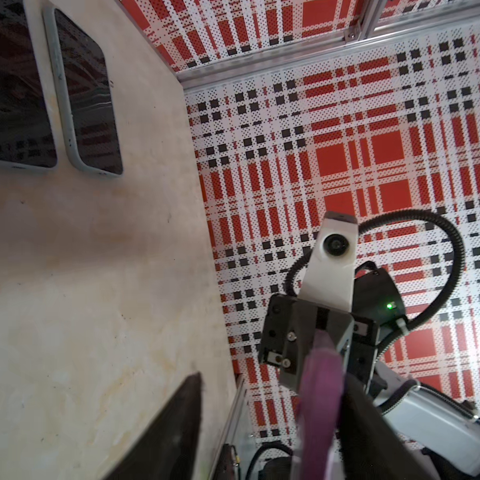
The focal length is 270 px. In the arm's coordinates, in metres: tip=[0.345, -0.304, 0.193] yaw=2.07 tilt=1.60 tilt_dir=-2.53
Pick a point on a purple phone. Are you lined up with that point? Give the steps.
Purple phone: at (321, 399)
Spot straight below the gripper: left of the picture
Gap right in the picture ≈ -0.016 m, after correcting for the viewing angle (in raw pixels, the point is right of the landing spot)
Gap up in the picture ≈ -0.020 m
Picture right, in the arm's axes = (cos(yaw), sin(yaw)) = (cos(2.07), sin(2.07)) = (-0.479, 0.878)
Picture up, in the arm's axes = (-sin(yaw), cos(yaw)) = (-0.878, -0.479)
Move = gap right × picture right + gap up × picture up = -0.016 × (-0.479, 0.878) + (-0.020) × (-0.878, -0.479) = (0.025, -0.004) m
Goal = tip + move = (0.345, -0.304) + (0.025, -0.004) = (0.370, -0.308) m
Distance to move = √(0.025² + (-0.004)²) = 0.025 m
Lined up (within 0.02 m)? 0.025 ≥ 0.02, so no
